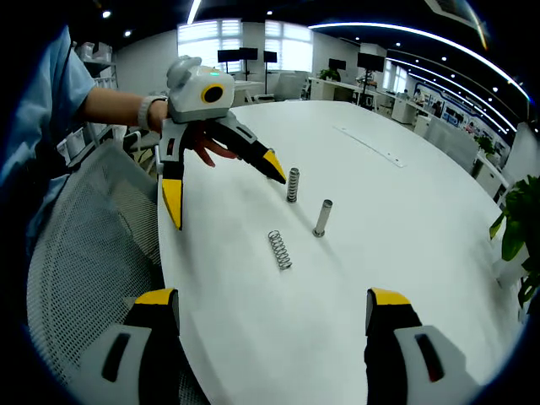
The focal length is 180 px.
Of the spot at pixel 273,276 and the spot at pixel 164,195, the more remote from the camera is the spot at pixel 273,276.
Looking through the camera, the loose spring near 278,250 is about 21.7 centimetres away.
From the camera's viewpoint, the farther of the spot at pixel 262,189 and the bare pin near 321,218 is the spot at pixel 262,189.
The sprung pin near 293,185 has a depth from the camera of 26.6 centimetres.
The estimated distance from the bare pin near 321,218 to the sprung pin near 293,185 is 7.3 centimetres.
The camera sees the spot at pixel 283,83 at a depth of 223.2 centimetres.
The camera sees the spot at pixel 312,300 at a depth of 17.7 centimetres.
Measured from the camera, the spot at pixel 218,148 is 24.4 centimetres away.
